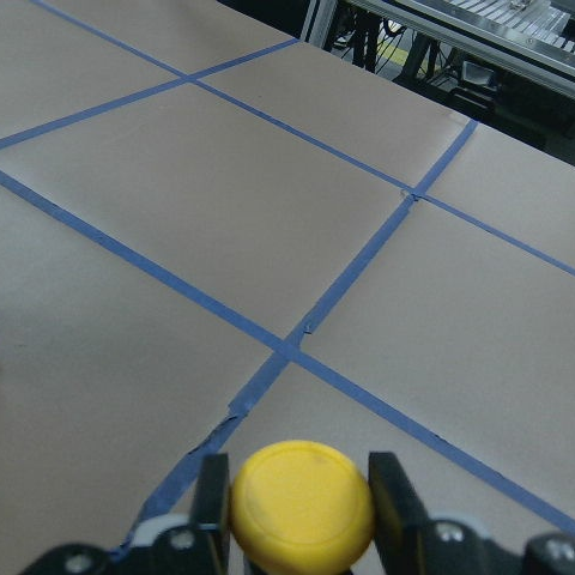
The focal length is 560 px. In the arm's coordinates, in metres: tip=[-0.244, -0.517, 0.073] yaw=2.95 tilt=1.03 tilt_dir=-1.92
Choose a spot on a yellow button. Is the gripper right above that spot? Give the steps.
Yellow button: at (300, 497)
Spot straight below the gripper: (297, 489)
Gap right in the picture ≈ -0.005 m
Gap up in the picture ≈ -0.013 m
Picture right, in the arm's axes = (cos(yaw), sin(yaw)) = (cos(2.95), sin(2.95)) = (-0.982, 0.190)
Picture up, in the arm's axes = (-sin(yaw), cos(yaw)) = (-0.190, -0.982)
Move = gap right × picture right + gap up × picture up = -0.005 × (-0.982, 0.190) + (-0.013) × (-0.190, -0.982) = (0.007, 0.012) m
Goal = tip + move = (-0.244, -0.517) + (0.007, 0.012) = (-0.237, -0.505) m
Length of the move = √(0.007² + 0.012²) = 0.014 m
Lined up (within 0.02 m)? 0.014 < 0.02, so yes
